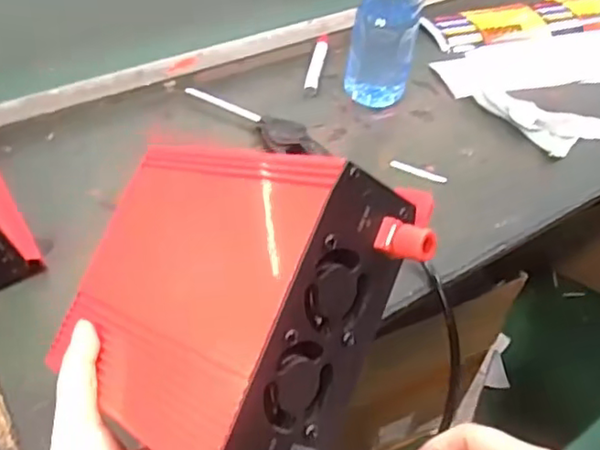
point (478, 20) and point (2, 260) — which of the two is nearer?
point (2, 260)

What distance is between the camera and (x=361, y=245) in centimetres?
26.8

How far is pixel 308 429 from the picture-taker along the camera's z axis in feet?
0.854

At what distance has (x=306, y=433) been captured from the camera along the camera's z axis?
0.260m

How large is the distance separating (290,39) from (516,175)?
1.071ft

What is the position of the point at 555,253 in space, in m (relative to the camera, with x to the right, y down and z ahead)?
(0.566, 0.064, 1.356)

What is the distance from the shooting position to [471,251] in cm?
57.2

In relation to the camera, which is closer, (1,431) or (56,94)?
(1,431)

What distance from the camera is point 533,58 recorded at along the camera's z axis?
792 millimetres

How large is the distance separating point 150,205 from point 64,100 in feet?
1.209

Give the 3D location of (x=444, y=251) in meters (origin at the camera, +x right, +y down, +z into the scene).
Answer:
(0.132, 0.025, 0.566)

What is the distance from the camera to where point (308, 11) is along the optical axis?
3.933 feet

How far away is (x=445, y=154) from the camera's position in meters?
0.657

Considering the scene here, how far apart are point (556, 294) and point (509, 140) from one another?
33.24 inches

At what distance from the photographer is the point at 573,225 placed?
4.337ft

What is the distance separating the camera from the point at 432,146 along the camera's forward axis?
665 millimetres

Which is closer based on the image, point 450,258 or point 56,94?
point 450,258

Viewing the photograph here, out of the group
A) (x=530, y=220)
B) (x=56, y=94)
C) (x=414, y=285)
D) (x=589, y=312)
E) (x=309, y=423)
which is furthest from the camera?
(x=589, y=312)

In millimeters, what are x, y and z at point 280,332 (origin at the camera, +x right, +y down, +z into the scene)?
(-8, 42, 243)

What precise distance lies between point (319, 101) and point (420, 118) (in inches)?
4.59

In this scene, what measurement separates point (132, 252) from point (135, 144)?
1.001 ft

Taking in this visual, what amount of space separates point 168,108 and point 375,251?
18.01 inches

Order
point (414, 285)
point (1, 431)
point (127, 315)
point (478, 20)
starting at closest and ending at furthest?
point (127, 315) < point (1, 431) < point (414, 285) < point (478, 20)
